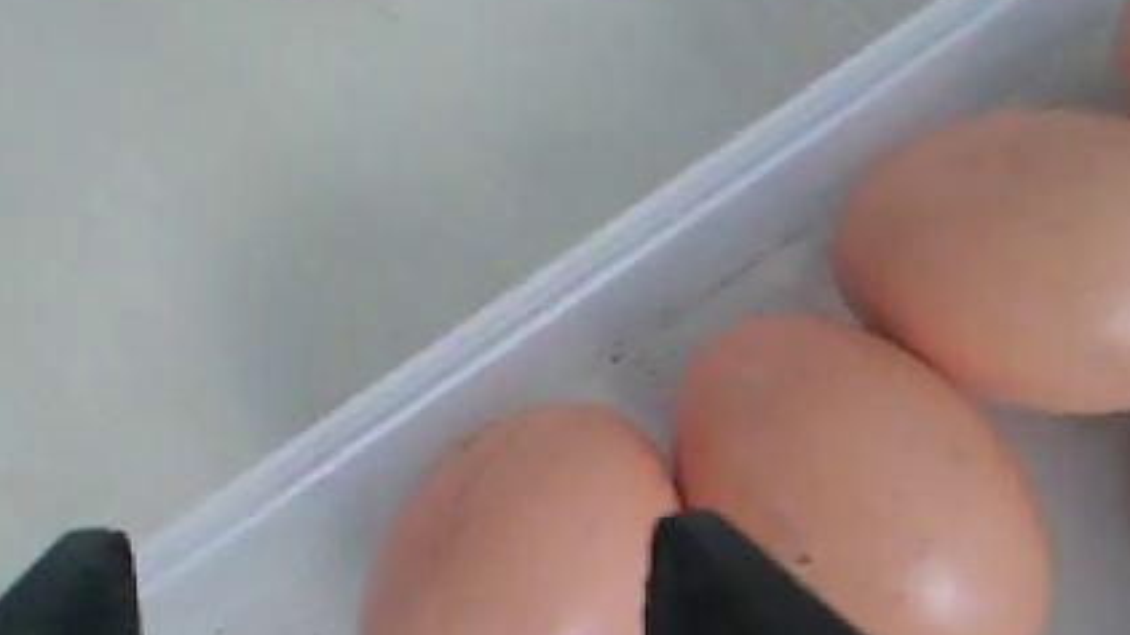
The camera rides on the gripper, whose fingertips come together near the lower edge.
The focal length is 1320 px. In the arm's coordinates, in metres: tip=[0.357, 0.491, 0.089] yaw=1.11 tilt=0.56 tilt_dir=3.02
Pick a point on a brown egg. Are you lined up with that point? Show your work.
Brown egg: pixel (510, 598)
Spot straight below the gripper: (464, 572)
Error right in the image ≈ 0.006 m
Error up in the image ≈ -0.003 m
Image right, in the arm's axes = (cos(yaw), sin(yaw)) = (cos(1.11), sin(1.11)) = (0.445, 0.896)
Image up, in the arm's axes = (-sin(yaw), cos(yaw)) = (-0.896, 0.445)
Move = error right × image right + error up × image up = 0.006 × (0.445, 0.896) + (-0.003) × (-0.896, 0.445) = (0.005, 0.004) m
New position = tip + move = (0.357, 0.491) + (0.005, 0.004) = (0.362, 0.495) m
Length of the move = √(0.005² + 0.004²) = 0.006 m
Lined up (within 0.02 m)? 0.006 < 0.02, so yes
